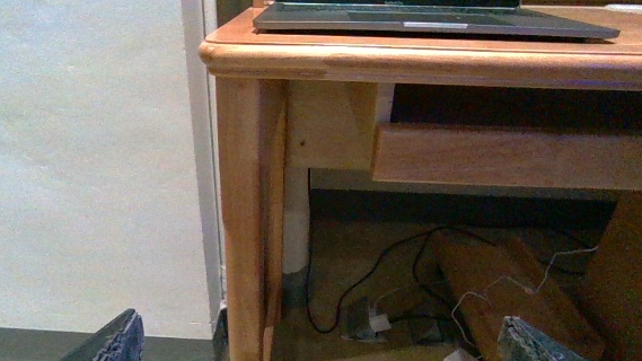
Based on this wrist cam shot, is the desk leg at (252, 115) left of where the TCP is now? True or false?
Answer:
True.
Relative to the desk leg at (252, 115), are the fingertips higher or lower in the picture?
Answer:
Lower.
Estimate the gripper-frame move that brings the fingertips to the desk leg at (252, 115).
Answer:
32 mm left, 32 mm down, 297 mm forward.
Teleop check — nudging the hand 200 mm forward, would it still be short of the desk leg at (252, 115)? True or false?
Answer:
True.
